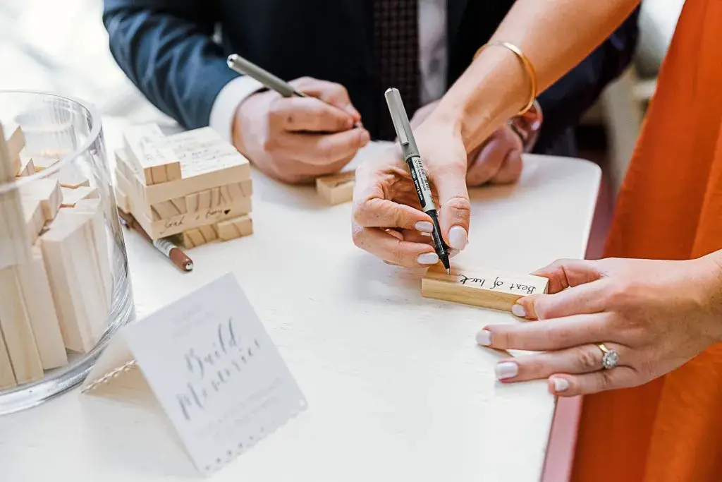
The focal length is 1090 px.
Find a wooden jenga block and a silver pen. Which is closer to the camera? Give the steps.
Wooden jenga block: at (75, 279), depth ≈ 56.5 cm
Silver pen: at (416, 171), depth ≈ 67.8 cm
Compare the depths: 56.5 < 67.8
Closer: wooden jenga block
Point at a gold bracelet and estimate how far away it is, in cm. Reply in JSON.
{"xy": [524, 65], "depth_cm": 75.8}
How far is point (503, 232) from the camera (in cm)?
71.2
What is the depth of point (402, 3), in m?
0.905
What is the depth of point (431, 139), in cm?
71.7
